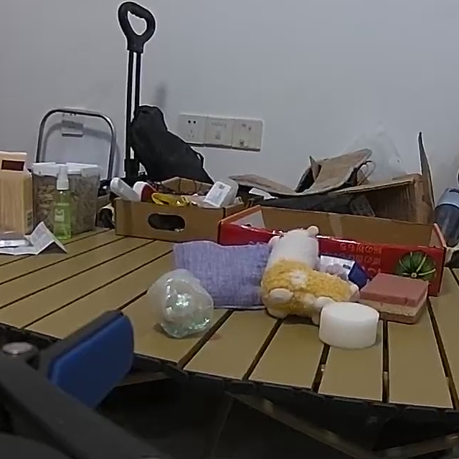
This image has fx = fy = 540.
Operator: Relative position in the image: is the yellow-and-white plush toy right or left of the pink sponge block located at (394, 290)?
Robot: left
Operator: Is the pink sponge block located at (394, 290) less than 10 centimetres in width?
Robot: yes
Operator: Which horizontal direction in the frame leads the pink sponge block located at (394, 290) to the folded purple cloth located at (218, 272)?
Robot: left
